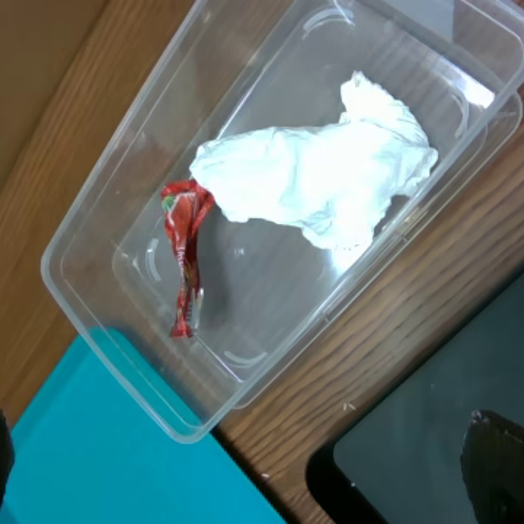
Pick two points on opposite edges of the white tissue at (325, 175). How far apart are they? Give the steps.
Actual size ≈ 15.7 cm
Endpoints: (232, 220), (421, 130)
Size in the image = √((421 - 232)² + (220 - 130)²) = 209 px
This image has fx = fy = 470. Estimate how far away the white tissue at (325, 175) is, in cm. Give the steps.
Distance = focal length × actual size / size in the image = 470 × 15.7 / 209 = 35.3 cm
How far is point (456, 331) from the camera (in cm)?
33.4
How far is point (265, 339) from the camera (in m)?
0.399
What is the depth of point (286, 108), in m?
0.387
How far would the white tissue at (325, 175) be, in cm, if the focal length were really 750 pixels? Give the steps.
Distance = focal length × actual size / size in the image = 750 × 15.7 / 209 = 56.3 cm
